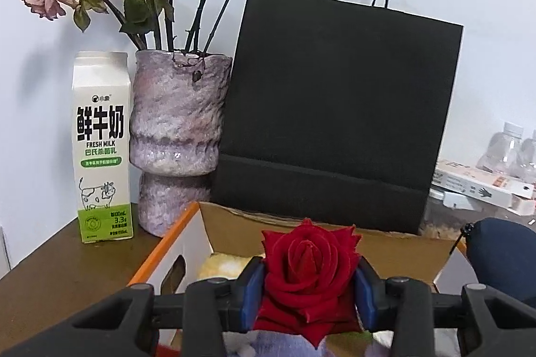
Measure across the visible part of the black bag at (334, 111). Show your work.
Physical span ≈ 24.9 cm
Endpoints: (227, 93), (442, 130)
Apparent span = √((442 − 227)² + (130 − 93)²) = 218 px
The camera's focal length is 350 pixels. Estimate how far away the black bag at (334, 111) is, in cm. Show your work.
Distance = focal length × physical span / apparent span = 350 × 24.9 / 218 = 40.0 cm
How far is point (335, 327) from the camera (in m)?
0.128
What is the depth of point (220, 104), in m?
0.412
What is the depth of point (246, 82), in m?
0.382
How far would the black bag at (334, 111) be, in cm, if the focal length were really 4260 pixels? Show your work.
Distance = focal length × physical span / apparent span = 4260 × 24.9 / 218 = 486.6 cm
